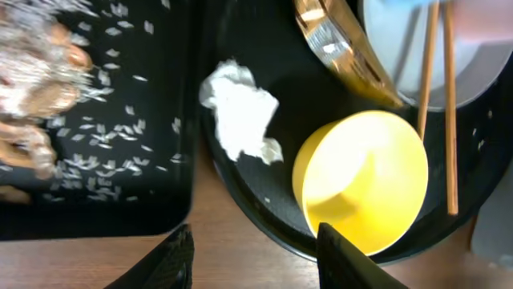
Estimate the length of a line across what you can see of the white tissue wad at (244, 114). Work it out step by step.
Real span: about 4.9 cm
Edges: (216, 127), (276, 100)
Span in the image = sqrt((276 - 216)^2 + (127 - 100)^2) = 66 px
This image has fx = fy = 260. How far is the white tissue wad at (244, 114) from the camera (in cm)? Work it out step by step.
Depth = focal length * real span / span in the image = 260 * 4.9 / 66 = 19.3 cm
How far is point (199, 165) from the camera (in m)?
0.22
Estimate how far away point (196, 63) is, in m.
0.19
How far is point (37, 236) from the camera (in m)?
0.16
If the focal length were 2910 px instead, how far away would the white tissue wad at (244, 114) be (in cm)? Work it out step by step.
Depth = focal length * real span / span in the image = 2910 * 4.9 / 66 = 216.0 cm
